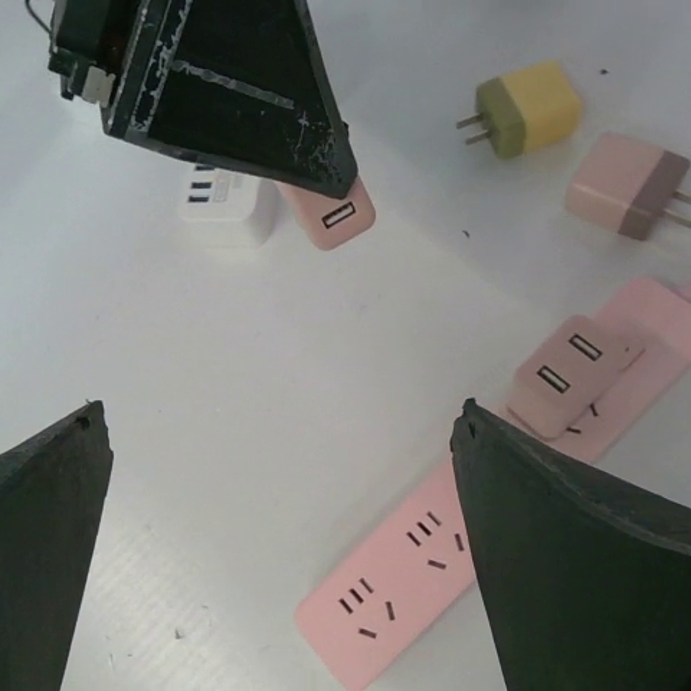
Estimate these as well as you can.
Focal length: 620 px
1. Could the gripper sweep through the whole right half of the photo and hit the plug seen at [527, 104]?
Yes.
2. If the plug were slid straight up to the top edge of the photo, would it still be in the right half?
Yes.
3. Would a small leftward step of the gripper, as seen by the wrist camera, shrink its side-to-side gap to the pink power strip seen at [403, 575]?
No.
